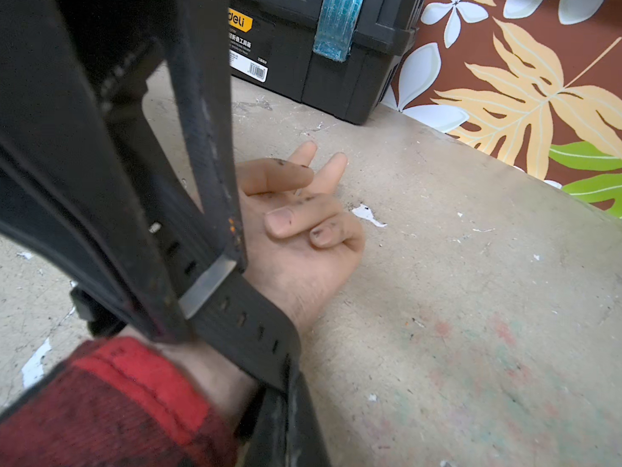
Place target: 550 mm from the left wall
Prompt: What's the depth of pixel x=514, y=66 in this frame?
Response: About 0.454 metres.

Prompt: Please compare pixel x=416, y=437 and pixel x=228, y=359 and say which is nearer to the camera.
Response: Pixel x=228, y=359.

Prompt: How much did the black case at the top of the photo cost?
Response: The photo doesn't show its price, so I can't tell.

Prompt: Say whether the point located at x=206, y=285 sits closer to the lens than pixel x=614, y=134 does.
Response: Yes.

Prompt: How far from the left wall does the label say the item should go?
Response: 550 mm

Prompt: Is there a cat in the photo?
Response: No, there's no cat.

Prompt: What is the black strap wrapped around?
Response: The black strap is around a person's wrist.

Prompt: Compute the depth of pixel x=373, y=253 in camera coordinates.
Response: About 0.224 metres.

